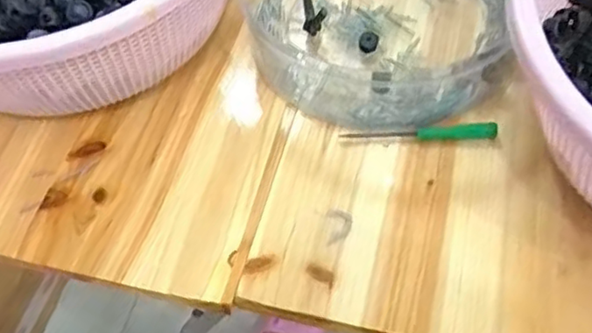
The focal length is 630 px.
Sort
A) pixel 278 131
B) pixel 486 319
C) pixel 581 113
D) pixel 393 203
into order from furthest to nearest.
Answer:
pixel 278 131, pixel 393 203, pixel 486 319, pixel 581 113

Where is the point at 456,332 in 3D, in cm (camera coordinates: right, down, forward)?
(8.5, 8.7, 33.3)

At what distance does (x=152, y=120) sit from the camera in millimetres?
436

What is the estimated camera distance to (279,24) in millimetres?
471

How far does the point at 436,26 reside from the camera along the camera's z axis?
46.0cm

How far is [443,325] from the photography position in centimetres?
33.5

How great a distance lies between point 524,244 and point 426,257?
0.056m

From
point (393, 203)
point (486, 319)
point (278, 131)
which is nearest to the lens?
point (486, 319)

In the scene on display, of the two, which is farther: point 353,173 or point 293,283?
point 353,173

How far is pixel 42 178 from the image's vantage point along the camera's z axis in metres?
0.416

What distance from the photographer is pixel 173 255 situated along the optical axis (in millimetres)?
374

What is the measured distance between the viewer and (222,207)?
39.2 cm

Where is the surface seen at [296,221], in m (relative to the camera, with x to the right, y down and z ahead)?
(0.000, 0.033, 0.380)

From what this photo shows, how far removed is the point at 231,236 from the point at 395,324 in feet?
0.359

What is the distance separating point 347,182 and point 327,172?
15mm

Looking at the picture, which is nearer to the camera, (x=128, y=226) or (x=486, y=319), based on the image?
(x=486, y=319)

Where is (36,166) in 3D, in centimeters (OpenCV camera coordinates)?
(-17.4, 0.0, 42.3)

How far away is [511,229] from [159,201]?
21.4 cm

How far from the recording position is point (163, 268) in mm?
370

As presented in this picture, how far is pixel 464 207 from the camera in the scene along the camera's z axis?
14.80 inches

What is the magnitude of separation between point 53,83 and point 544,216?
30.3cm

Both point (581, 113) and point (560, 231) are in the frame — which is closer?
point (581, 113)

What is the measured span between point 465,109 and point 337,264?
0.440 ft
